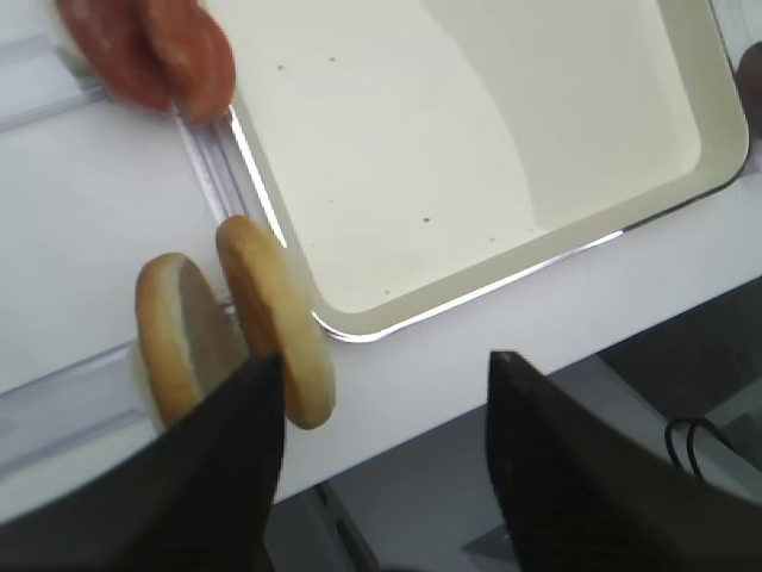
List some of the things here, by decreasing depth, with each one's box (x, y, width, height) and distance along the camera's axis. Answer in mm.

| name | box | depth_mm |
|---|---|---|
| beige tray | [207, 0, 542, 341] | 292 |
| clear plastic container | [0, 0, 248, 477] | 269 |
| red sausage | [138, 0, 98, 124] | 226 |
| red sausage | [58, 0, 113, 111] | 219 |

